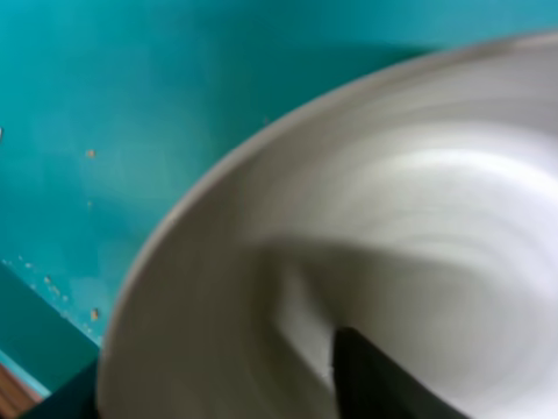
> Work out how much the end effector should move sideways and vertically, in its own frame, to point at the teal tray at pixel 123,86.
left 3.0cm / up 5.9cm
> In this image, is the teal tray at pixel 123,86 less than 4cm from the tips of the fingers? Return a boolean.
false
